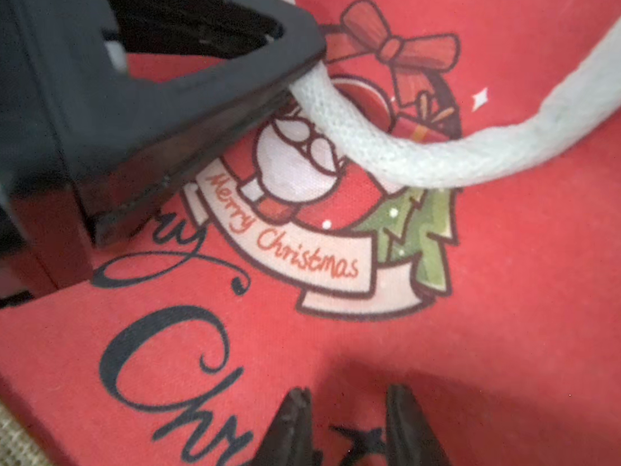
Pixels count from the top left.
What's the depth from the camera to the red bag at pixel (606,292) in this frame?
3.3 in
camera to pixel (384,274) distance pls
4.0 in
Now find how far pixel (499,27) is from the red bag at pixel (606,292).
2.9 in
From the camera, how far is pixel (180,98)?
3.1 in
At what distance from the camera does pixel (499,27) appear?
4.0 in
